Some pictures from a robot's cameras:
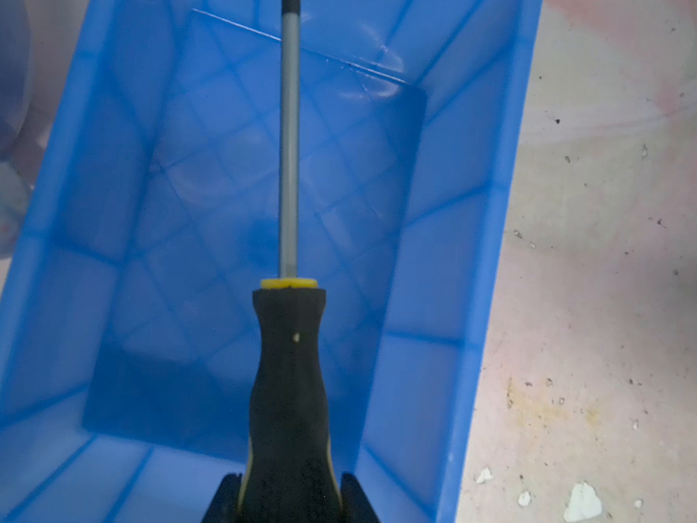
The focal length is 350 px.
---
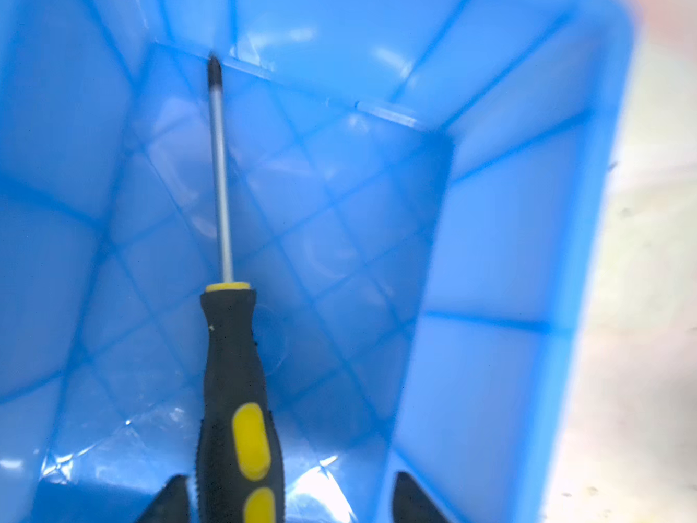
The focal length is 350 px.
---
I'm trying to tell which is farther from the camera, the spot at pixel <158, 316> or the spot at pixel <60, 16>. the spot at pixel <158, 316>
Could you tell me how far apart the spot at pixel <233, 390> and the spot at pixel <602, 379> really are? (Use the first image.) 18.2 cm
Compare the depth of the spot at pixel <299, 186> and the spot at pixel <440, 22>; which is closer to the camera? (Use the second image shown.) the spot at pixel <440, 22>
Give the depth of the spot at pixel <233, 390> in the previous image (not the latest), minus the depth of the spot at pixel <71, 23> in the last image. 6.7 cm
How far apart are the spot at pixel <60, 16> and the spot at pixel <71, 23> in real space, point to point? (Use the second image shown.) 0.4 cm
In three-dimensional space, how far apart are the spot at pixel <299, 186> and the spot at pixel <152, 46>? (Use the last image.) 6.8 cm
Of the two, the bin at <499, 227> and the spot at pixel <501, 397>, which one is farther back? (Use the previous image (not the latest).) the spot at pixel <501, 397>
